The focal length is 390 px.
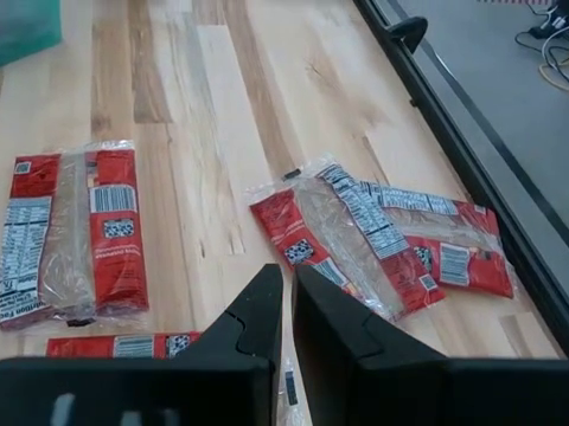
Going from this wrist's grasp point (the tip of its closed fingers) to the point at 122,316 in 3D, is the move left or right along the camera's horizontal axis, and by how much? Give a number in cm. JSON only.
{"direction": "left", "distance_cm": 12.4}

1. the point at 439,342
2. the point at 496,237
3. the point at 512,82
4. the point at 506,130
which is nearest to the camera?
the point at 439,342

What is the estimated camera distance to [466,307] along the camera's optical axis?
1.210 feet

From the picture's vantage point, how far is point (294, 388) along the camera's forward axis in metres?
0.285

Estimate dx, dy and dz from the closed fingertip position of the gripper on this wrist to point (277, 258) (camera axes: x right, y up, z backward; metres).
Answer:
(-0.008, -0.022, -0.238)

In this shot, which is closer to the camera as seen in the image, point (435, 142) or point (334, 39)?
point (435, 142)

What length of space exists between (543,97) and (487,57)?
40.6cm

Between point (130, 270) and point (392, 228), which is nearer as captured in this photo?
point (130, 270)

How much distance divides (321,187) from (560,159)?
2.174 m

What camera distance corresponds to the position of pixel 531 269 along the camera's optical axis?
395 millimetres

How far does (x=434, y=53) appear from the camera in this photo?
238.9 centimetres

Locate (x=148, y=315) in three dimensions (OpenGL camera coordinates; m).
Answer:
(-0.106, -0.080, -0.290)

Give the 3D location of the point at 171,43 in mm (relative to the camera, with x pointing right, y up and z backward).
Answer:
(-145, 218, -481)

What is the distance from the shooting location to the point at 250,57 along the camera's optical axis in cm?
50.4

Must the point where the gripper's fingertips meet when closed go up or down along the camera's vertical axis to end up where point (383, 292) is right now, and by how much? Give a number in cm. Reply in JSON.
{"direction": "down", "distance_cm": 5.0}

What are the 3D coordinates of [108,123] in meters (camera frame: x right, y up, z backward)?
(-0.183, 0.093, -0.385)

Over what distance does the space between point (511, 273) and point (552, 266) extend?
1.540 metres

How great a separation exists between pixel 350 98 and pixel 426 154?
0.117m

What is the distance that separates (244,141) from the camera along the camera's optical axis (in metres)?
0.418

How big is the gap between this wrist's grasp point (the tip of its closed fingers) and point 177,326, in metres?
0.212

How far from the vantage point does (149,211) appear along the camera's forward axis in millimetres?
341

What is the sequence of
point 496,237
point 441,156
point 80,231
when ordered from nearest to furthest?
1. point 80,231
2. point 496,237
3. point 441,156

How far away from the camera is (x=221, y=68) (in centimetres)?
47.8

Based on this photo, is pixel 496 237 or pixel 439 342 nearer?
pixel 439 342

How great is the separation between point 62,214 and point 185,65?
25.4cm

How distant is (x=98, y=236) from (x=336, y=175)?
0.226 meters

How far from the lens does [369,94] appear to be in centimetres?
51.6
